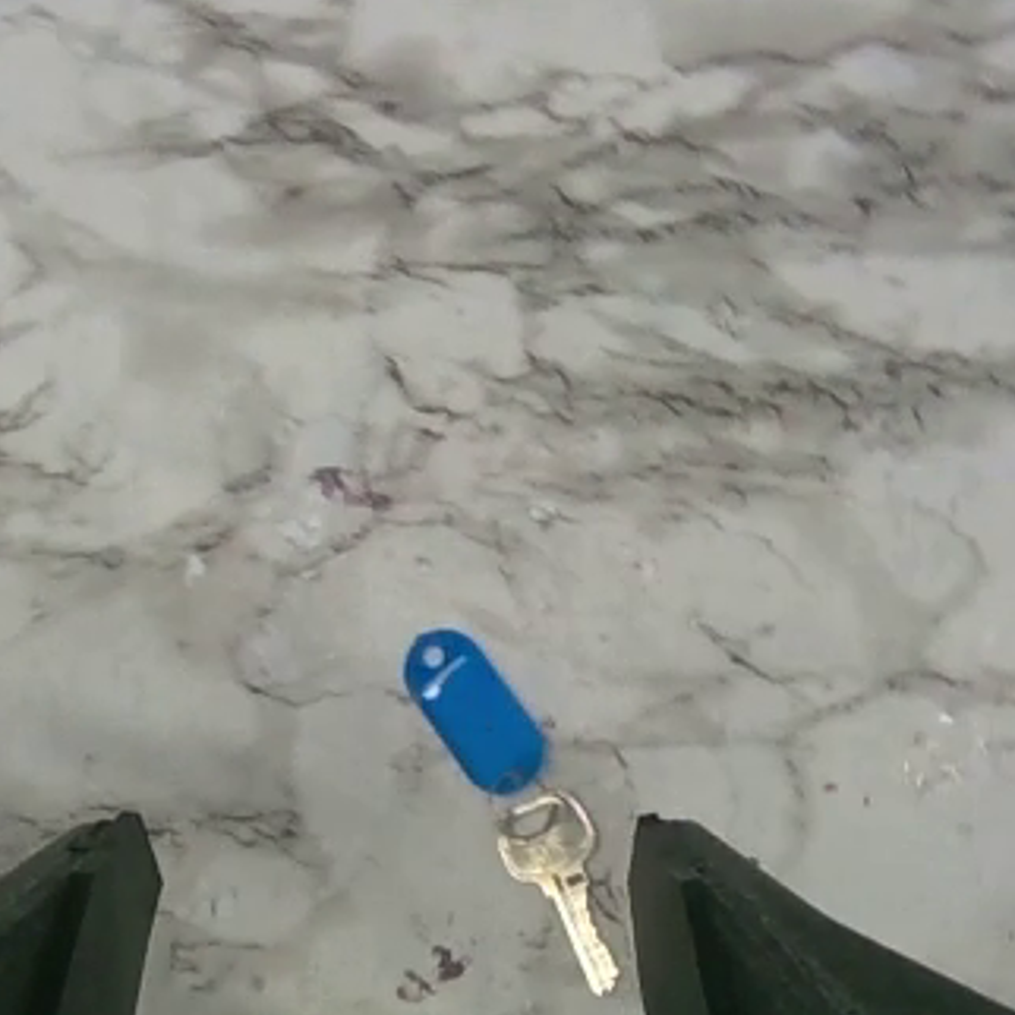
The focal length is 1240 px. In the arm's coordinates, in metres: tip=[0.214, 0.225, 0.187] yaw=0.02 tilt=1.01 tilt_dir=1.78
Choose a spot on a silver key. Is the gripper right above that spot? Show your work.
Silver key: pixel (543, 833)
Spot straight below the gripper: (613, 838)
Offset right in the image ≈ -0.018 m
Offset up in the image ≈ 0.001 m
Image right, in the arm's axes = (cos(yaw), sin(yaw)) = (cos(0.02), sin(0.02)) = (1.000, 0.020)
Image up, in the arm's axes = (-sin(yaw), cos(yaw)) = (-0.020, 1.000)
Move = offset right × image right + offset up × image up = -0.018 × (1.000, 0.020) + 0.001 × (-0.020, 1.000) = (-0.018, 0.001) m
Goal = tip + move = (0.214, 0.225) + (-0.018, 0.001) = (0.196, 0.226) m
Length of the move = √((-0.018)² + 0.001²) = 0.018 m
Lined up (within 0.02 m)? 0.018 < 0.02, so yes
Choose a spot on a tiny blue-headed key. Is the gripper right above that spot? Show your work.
Tiny blue-headed key: pixel (455, 682)
Spot straight below the gripper: (613, 838)
Offset right in the image ≈ -0.040 m
Offset up in the image ≈ 0.042 m
Image right, in the arm's axes = (cos(yaw), sin(yaw)) = (cos(0.02), sin(0.02)) = (1.000, 0.020)
Image up, in the arm's axes = (-sin(yaw), cos(yaw)) = (-0.020, 1.000)
Move = offset right × image right + offset up × image up = -0.040 × (1.000, 0.020) + 0.042 × (-0.020, 1.000) = (-0.041, 0.041) m
Goal = tip + move = (0.214, 0.225) + (-0.041, 0.041) = (0.173, 0.266) m
Length of the move = √((-0.041)² + 0.041²) = 0.058 m
Lined up (within 0.02 m)? 0.058 ≥ 0.02, so no
